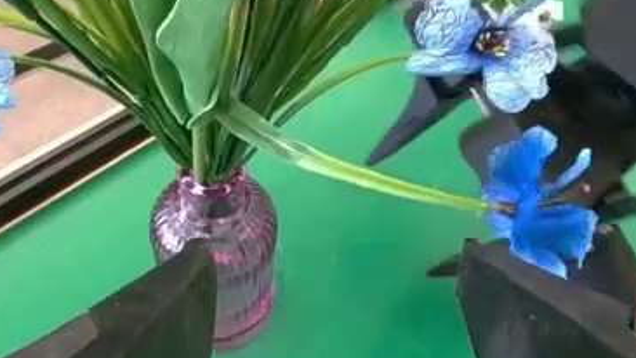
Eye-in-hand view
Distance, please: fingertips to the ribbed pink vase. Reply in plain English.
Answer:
The fingertips are 13.4 cm from the ribbed pink vase.
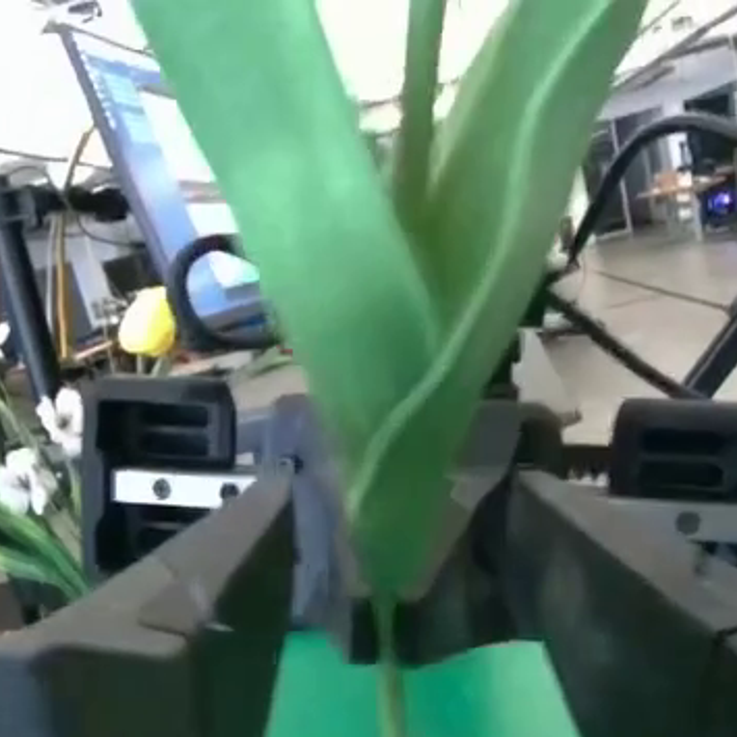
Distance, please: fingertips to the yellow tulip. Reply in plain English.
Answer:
The fingertips are 34.4 cm from the yellow tulip.
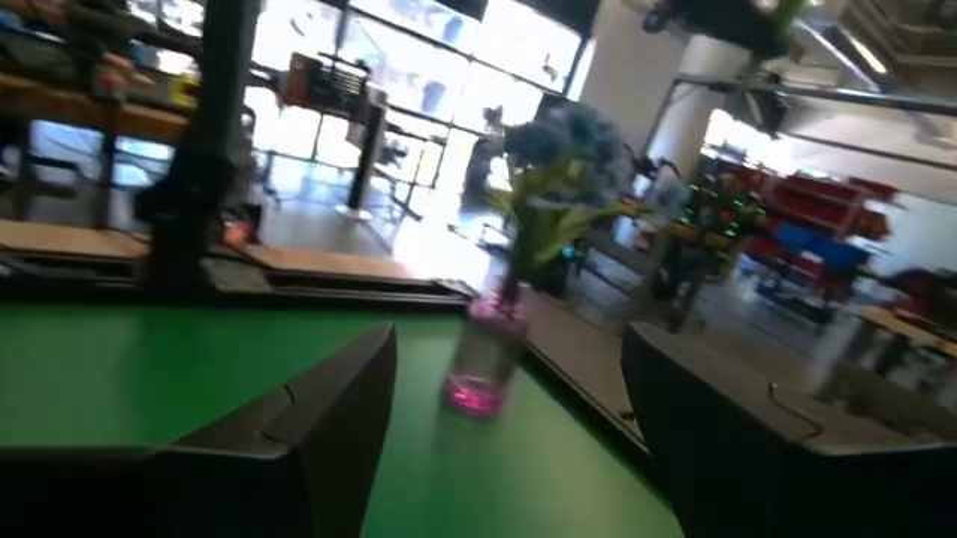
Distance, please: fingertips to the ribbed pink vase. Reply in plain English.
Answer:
The fingertips are 33.6 cm from the ribbed pink vase.
